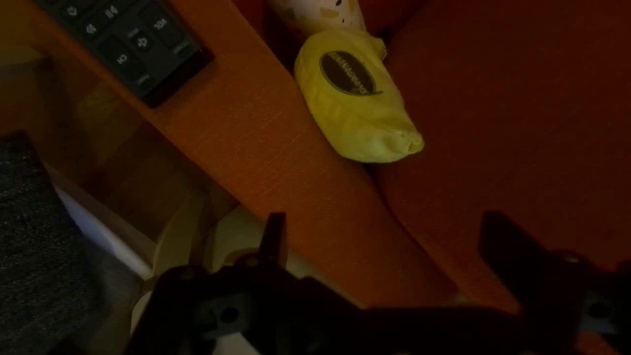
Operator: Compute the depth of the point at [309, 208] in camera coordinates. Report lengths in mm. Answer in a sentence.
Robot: Relative to the camera, the point at [309, 208] sits at a depth of 263 mm.
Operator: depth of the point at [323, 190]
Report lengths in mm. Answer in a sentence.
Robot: The point at [323, 190] sits 260 mm from the camera.
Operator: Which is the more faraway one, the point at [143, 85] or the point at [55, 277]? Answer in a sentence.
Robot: From the camera's viewpoint, the farther of the point at [143, 85] and the point at [55, 277] is the point at [55, 277].
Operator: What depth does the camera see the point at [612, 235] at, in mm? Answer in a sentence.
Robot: In camera coordinates, the point at [612, 235] has a depth of 185 mm.
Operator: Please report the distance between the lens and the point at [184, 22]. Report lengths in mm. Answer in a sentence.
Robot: The distance between the lens and the point at [184, 22] is 185 mm.
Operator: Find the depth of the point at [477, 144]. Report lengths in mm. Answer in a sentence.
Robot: In this image, the depth of the point at [477, 144] is roughly 245 mm.
